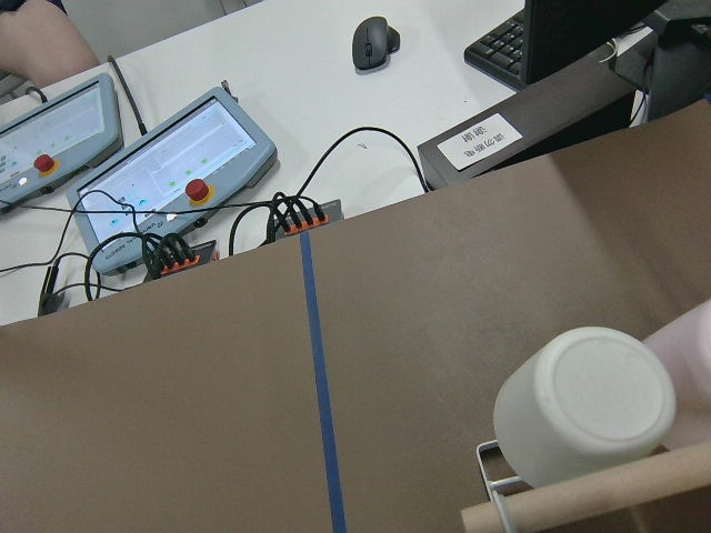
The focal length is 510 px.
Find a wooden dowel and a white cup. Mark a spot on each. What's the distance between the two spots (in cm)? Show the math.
Wooden dowel: at (680, 471), depth ~ 18.3 cm
White cup: at (586, 408), depth ~ 21.6 cm
Offset in the image plane ~ 2.4 cm
Depth offset = 21.6 - 18.3 = 3.3 cm
Straight-line distance = sqrt(offset in the image plane**2 + depth offset**2) = sqrt(2.4**2 + 3.3**2) = 4.1 cm
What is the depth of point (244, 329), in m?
0.479
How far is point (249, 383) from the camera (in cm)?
44.8
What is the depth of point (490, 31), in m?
0.742
